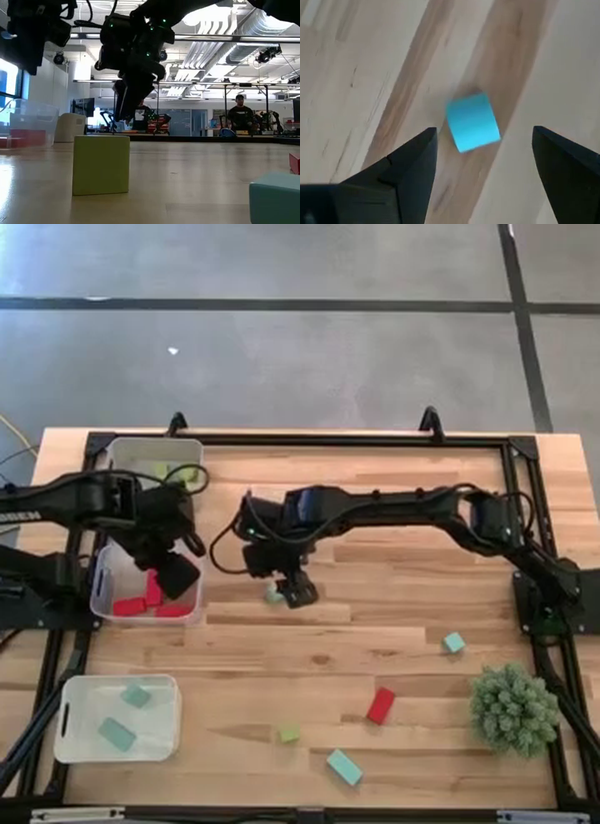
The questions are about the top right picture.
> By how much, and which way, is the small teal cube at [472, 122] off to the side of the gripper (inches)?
0.2 in left
